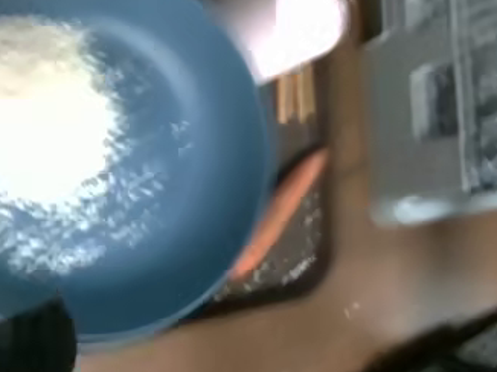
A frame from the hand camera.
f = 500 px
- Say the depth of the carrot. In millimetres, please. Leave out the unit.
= 375
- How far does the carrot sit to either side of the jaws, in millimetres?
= 9 left
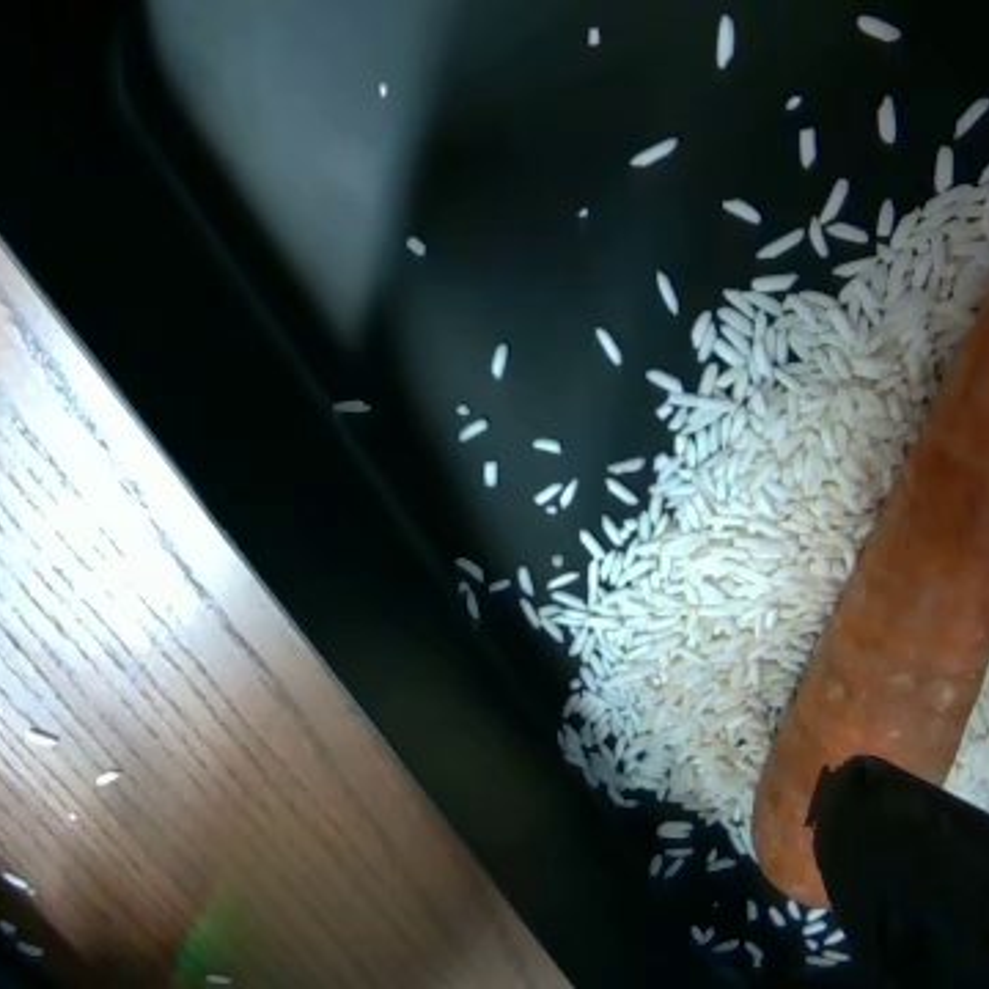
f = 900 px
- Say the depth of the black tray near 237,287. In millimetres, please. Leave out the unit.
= 151
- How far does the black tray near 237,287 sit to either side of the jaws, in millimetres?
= 25 left
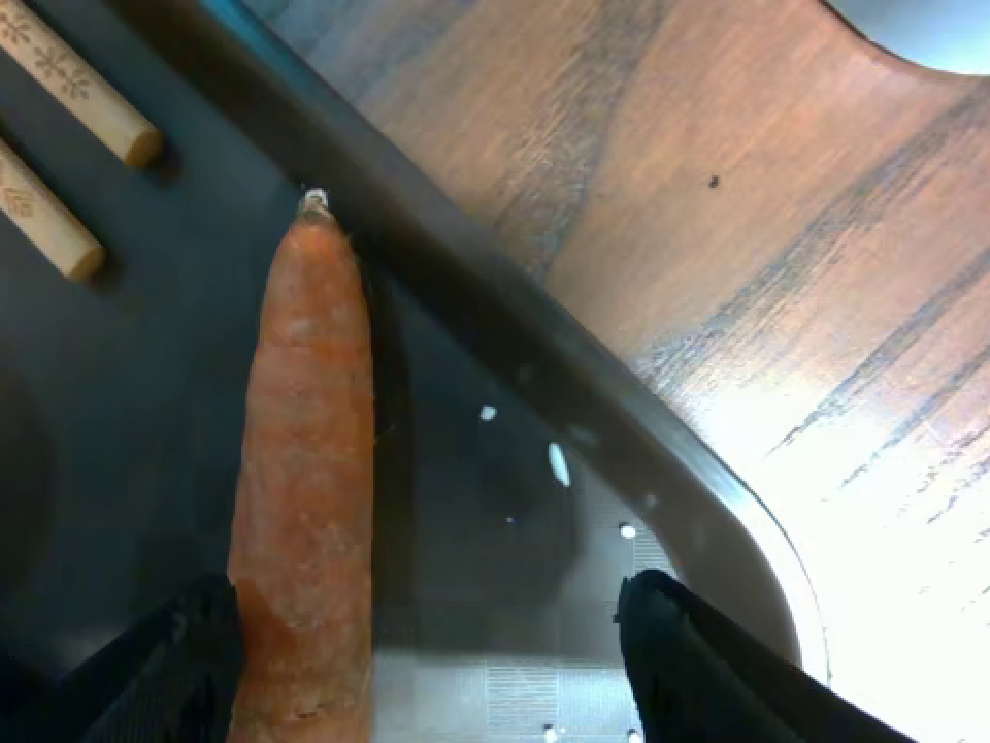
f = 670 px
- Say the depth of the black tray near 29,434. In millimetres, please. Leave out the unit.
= 119
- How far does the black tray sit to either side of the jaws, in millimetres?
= 70 left
